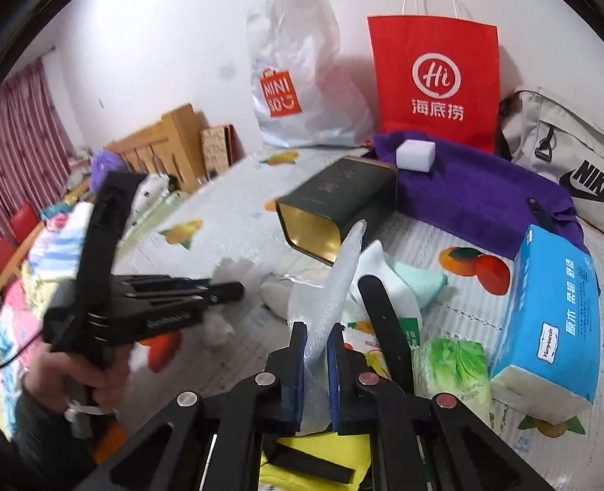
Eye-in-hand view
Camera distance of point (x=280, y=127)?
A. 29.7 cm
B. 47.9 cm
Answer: B.
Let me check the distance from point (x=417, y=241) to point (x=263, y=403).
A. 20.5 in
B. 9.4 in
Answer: B.
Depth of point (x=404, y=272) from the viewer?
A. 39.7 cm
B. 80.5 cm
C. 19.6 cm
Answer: C.
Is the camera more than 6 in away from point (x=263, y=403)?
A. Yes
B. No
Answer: B.
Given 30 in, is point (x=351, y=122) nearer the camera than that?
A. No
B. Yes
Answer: B.
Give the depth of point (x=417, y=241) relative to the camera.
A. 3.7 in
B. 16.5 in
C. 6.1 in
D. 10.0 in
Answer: D.
